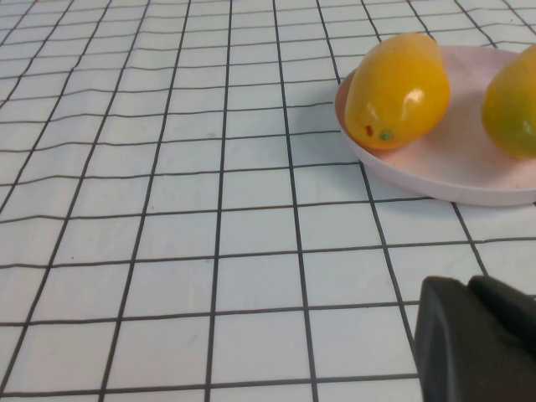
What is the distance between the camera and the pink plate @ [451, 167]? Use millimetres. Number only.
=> 335
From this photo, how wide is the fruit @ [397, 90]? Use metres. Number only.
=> 0.062
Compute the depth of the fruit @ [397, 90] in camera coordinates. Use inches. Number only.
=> 12.1
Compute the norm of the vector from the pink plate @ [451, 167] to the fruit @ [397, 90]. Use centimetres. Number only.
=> 6.8
